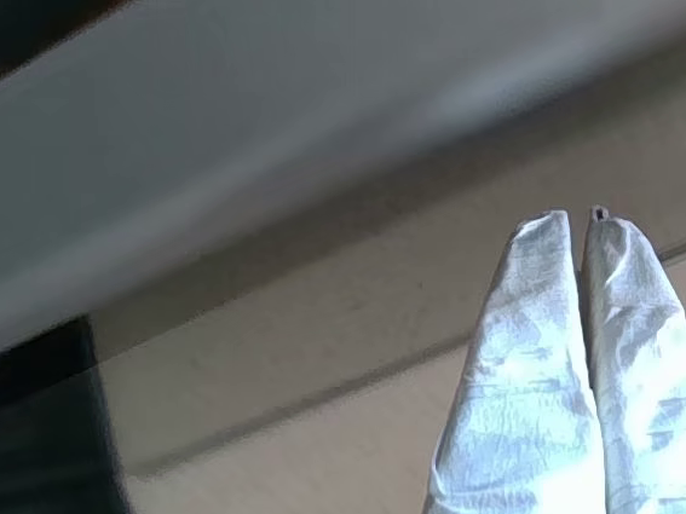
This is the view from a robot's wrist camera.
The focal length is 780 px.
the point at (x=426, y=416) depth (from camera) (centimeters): 38
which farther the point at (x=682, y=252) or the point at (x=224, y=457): point at (x=224, y=457)
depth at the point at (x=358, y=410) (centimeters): 40
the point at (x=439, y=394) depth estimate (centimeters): 38
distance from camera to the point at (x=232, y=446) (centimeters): 43
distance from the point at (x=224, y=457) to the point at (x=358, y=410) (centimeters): 8
